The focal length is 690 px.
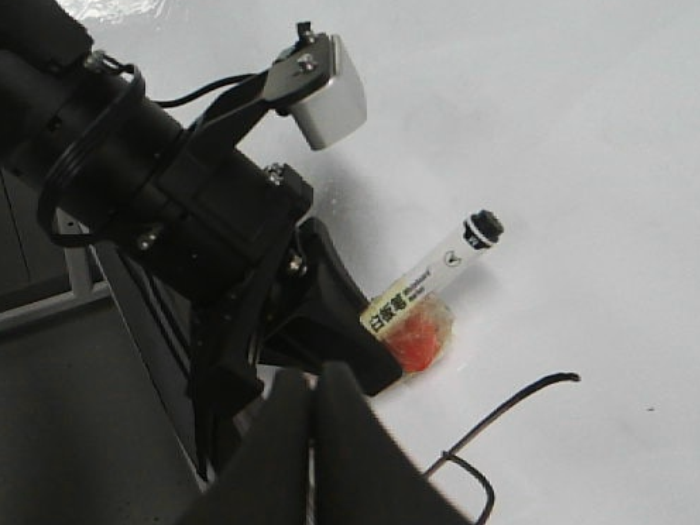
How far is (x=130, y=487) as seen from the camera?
1197mm

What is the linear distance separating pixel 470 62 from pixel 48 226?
222 mm

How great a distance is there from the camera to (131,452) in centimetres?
122.2

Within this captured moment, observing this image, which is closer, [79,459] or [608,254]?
[608,254]

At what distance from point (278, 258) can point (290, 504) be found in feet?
0.686

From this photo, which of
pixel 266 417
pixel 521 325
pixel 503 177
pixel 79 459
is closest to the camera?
pixel 266 417

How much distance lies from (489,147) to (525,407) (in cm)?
12.5

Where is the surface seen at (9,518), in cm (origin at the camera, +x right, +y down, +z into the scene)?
(-57.7, 43.2, 117.3)

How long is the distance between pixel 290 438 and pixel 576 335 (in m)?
0.232

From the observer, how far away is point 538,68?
13.41 inches

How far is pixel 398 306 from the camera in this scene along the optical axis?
0.316 metres

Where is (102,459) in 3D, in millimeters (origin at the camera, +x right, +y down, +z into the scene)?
(-436, 345, 1220)

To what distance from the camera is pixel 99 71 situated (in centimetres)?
25.4

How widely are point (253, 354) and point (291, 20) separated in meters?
0.256

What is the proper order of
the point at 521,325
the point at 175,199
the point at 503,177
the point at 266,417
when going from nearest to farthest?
the point at 266,417 → the point at 175,199 → the point at 521,325 → the point at 503,177

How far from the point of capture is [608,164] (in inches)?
12.23

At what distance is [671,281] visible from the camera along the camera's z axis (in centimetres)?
28.5

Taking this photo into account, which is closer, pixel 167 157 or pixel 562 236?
pixel 167 157

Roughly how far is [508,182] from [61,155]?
19.9 cm

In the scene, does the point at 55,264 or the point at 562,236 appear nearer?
the point at 562,236

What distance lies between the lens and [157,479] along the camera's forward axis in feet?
3.935

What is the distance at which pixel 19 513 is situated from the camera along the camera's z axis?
1.179 metres

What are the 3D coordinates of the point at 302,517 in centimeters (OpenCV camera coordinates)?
(-0.5, 2.6, 7.2)
